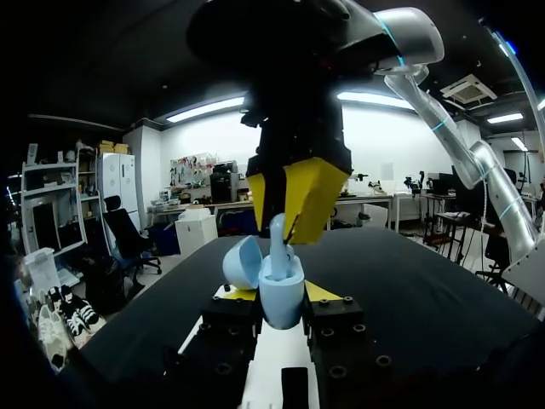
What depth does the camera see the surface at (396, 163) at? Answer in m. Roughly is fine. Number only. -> 2.8
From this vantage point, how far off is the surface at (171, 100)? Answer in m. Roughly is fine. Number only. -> 2.4
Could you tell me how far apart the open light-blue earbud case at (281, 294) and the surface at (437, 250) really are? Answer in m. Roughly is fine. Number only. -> 2.9
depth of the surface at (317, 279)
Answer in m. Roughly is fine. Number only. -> 0.3
